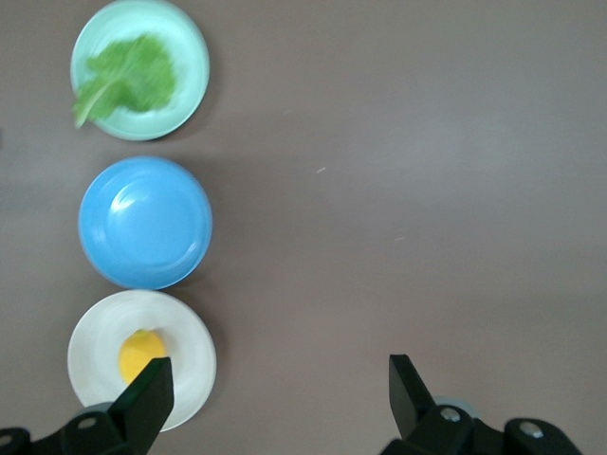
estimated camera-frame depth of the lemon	52.8 cm.
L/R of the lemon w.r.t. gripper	Left.
